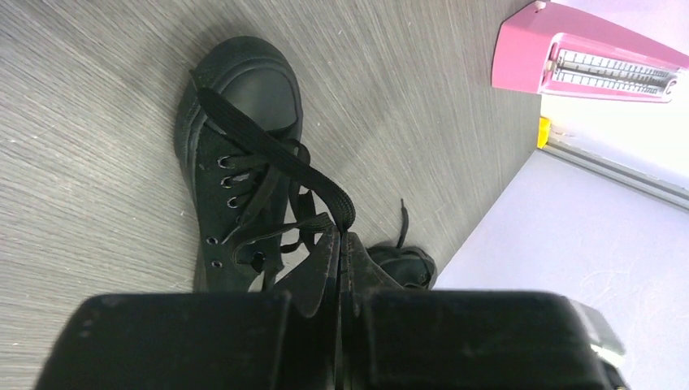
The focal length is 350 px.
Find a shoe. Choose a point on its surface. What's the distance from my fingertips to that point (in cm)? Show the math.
Where the fingertips would meet: at (337, 239), depth ≈ 14.9 cm
Shoe: at (244, 219), depth ≈ 24.6 cm
Ahead = object depth - fingertip depth = 24.6 - 14.9 = 9.7 cm
Right of the fingertips ≈ -6.7 cm
Down from the fingertips ≈ -0.2 cm
Straight-line distance = √(ahead² + right² + down²) = √(9.7² + (-6.7)² + (-0.2)²) = 11.8 cm
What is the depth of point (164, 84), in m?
0.214
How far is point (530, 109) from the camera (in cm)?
67.9
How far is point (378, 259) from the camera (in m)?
0.482
